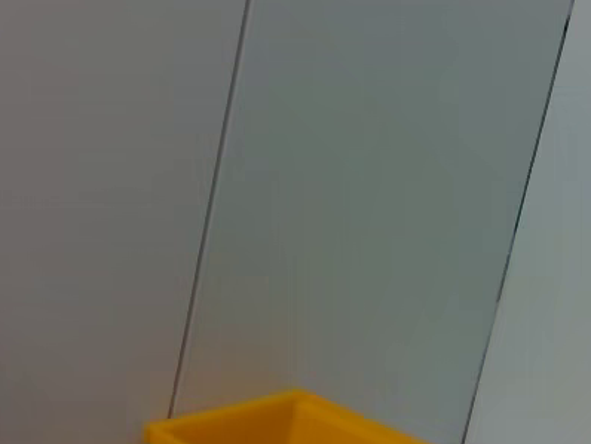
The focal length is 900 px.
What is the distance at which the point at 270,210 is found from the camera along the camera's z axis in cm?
53.6

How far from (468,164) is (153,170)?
1.091 feet

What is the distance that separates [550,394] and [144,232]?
478 mm

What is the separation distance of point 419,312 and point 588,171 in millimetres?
206

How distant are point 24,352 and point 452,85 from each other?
1.231 ft

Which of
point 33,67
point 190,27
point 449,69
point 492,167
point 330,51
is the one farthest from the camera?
point 492,167

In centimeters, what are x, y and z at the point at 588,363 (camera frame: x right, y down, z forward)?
(25.8, 12.4, 78.0)

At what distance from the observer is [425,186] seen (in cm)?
67.2

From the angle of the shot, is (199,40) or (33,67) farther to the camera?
(199,40)

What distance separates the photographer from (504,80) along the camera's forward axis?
28.61 inches

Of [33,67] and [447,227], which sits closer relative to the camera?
[33,67]

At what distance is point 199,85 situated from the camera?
0.468 meters

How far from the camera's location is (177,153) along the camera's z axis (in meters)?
0.468

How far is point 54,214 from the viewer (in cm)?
41.9

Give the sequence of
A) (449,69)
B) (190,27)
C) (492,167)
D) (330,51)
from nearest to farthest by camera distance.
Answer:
1. (190,27)
2. (330,51)
3. (449,69)
4. (492,167)

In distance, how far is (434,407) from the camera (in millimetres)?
783

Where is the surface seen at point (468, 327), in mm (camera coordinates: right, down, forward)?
(154, 94, 795)

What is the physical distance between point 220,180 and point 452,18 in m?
0.242

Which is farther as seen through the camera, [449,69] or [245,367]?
[449,69]

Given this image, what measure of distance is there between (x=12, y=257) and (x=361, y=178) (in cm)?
26.1

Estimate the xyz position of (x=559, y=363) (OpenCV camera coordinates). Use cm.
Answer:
(23.6, 12.6, 79.5)

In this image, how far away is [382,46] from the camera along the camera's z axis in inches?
22.98

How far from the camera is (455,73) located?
2.181ft
